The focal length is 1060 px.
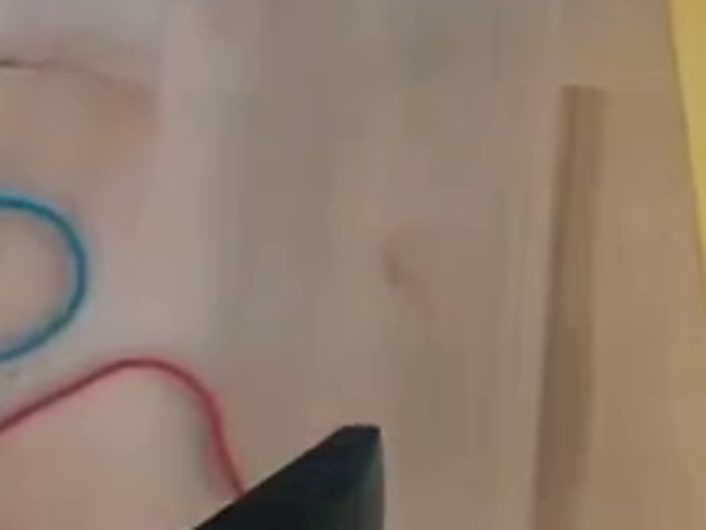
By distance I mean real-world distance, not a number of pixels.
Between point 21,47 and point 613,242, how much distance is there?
0.436ft

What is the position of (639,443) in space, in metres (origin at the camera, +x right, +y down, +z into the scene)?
(0.065, 0.041, 0.232)

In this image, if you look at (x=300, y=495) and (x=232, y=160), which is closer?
(x=300, y=495)

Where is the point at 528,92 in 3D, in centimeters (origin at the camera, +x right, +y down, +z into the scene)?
(4.1, -3.9, 24.1)

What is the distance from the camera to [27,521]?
0.719 feet

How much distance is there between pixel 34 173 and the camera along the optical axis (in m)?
0.228

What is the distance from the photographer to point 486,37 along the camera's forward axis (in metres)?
0.242

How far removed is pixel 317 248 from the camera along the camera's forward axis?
0.760 ft

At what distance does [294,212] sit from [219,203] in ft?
0.051

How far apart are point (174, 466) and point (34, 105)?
7.9 centimetres

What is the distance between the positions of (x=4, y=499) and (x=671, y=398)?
143 millimetres

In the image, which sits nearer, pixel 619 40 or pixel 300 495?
pixel 300 495

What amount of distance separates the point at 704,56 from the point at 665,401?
0.255 feet

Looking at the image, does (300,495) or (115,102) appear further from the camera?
(115,102)

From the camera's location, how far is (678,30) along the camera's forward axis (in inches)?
9.56

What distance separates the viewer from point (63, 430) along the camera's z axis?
0.222m

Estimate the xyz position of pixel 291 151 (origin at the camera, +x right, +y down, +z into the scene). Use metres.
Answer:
(-0.012, -0.024, 0.234)

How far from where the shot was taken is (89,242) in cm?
22.8

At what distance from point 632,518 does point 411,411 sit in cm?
5.6

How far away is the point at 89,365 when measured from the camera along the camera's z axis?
0.735 ft

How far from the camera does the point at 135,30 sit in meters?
0.234
